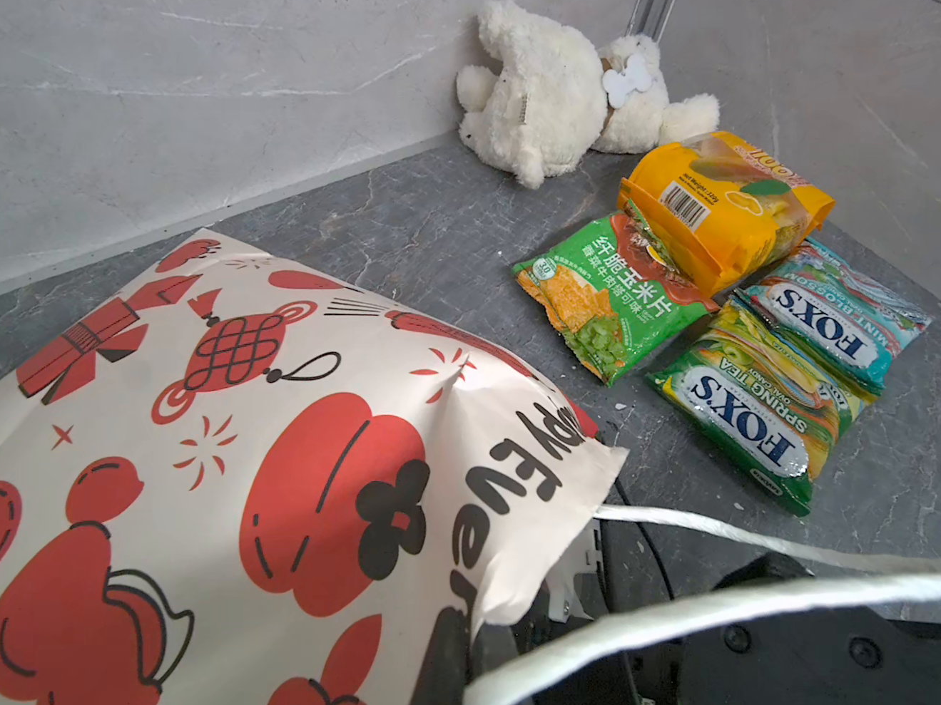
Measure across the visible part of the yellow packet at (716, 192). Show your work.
Physical span ≈ 14.4 cm
Edges: (672, 144), (779, 259)
Apparent span = √((779 − 672)² + (259 − 144)²) = 157 px
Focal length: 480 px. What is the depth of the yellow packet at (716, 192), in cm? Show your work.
Depth = focal length × physical span ÷ apparent span = 480 × 14.4 ÷ 157 = 44.0 cm
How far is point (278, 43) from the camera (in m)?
0.404
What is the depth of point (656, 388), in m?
0.380
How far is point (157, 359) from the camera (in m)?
0.182
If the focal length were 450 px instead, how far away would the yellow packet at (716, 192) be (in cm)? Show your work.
Depth = focal length × physical span ÷ apparent span = 450 × 14.4 ÷ 157 = 41.3 cm
